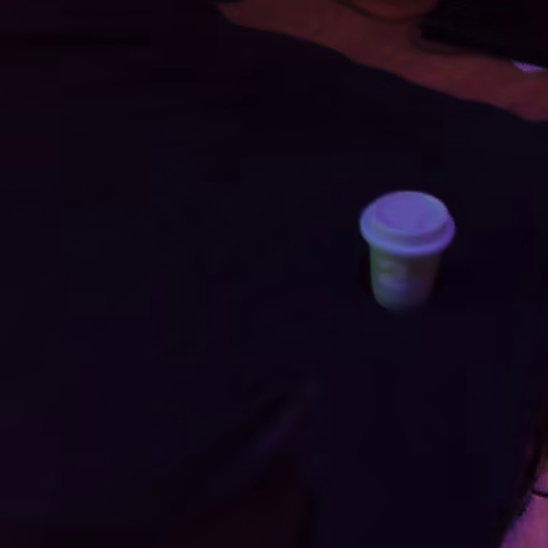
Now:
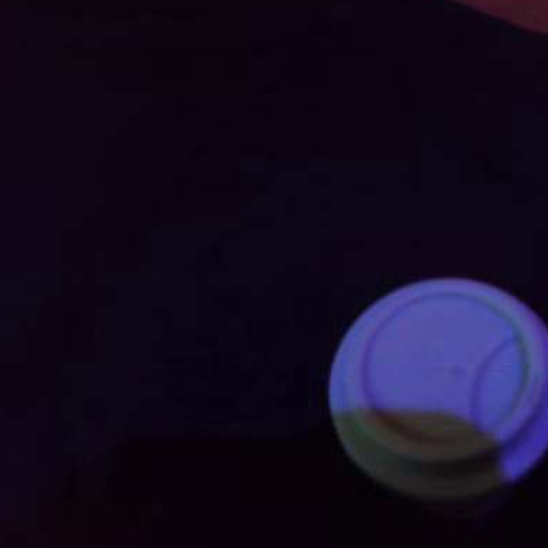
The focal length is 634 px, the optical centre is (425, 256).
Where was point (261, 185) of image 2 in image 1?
[299, 162]
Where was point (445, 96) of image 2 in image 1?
[406, 126]
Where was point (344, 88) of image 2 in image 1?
[348, 121]
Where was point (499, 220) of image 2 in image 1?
[429, 179]
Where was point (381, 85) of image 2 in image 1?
[369, 120]
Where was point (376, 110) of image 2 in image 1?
[365, 131]
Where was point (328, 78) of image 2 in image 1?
[339, 117]
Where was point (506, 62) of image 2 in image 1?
[444, 111]
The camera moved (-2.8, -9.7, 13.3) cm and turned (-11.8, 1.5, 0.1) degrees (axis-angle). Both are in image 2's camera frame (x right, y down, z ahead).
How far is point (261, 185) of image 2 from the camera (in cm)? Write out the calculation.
In image 1: (299, 162)
Lens distortion: small
Corrected for the turn = (299, 162) rotated by (11.8, -1.5, -0.1) degrees = (274, 22)
Shift in y = 22 - 185 = -163 px
Pixels from centre = 22 - 256 = -234 px
Depth = (focal length × move down - pixels from centre × move ahead) / shift = (634 × (-9.7) - (-234) × 13.3) / (-163) = (-6149.8 - (-3112.2)) / (-163) = -3037.6 / (-163) = 18.6 cm
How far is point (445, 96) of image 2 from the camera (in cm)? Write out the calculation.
In image 1: (406, 126)
Lens distortion: small
Corrected for the turn = (406, 126) rotated by (11.8, -1.5, -0.1) degrees = (387, -18)
Shift in y = -18 - 96 = -114 px
Pixels from centre = -18 - 256 = -274 px
Depth = (focal length × move down - pixels from centre × move ahead) / shift = (634 × (-9.7) - (-274) × 13.3) / (-114) = (-6149.8 - (-3644.2)) / (-114) = -2505.6 / (-114) = 22.0 cm
